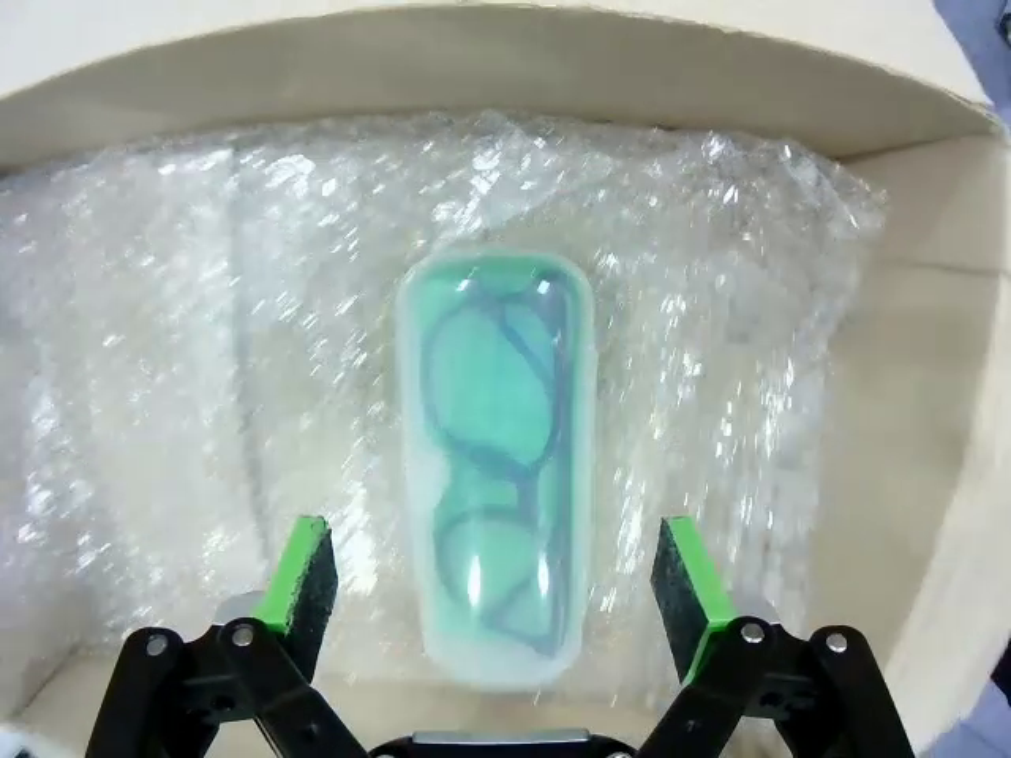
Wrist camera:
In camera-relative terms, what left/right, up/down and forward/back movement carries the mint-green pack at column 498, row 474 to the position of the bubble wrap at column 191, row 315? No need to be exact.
5 in left; 2 in up; 0 in forward
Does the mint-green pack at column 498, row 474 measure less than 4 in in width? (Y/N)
Y
